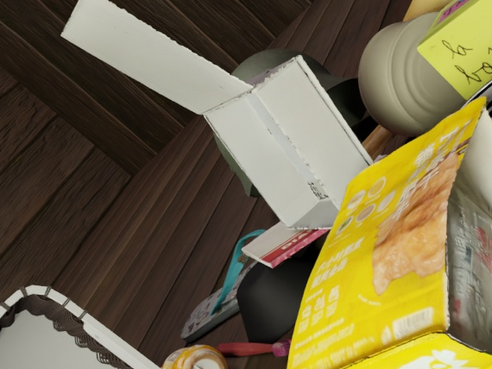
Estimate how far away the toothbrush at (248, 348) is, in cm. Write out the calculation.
Edge pixels: (216, 348), (290, 344)
True size across the line of sight ≈ 7.9 cm
Size in pixels = √((290 − 216)² + (348 − 344)²) = 74 px
Focal length ≈ 790 px
Distance = focal length × true size ÷ size in pixels = 790 × 7.9 ÷ 74 = 84.3 cm
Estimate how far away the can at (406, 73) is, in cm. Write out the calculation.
Edge pixels: (391, 24), (425, 132)
True size across the line of sight ≈ 12.2 cm
Size in pixels = √((425 − 391)² + (132 − 24)²) = 113 px
Distance = focal length × true size ÷ size in pixels = 790 × 12.2 ÷ 113 = 85.3 cm
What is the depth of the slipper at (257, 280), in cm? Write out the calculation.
Edge pixels: (181, 338), (317, 249)
True size across the line of sight ≈ 20.8 cm
Size in pixels = √((317 − 181)² + (338 − 249)²) = 163 px
Distance = focal length × true size ÷ size in pixels = 790 × 20.8 ÷ 163 = 100.8 cm
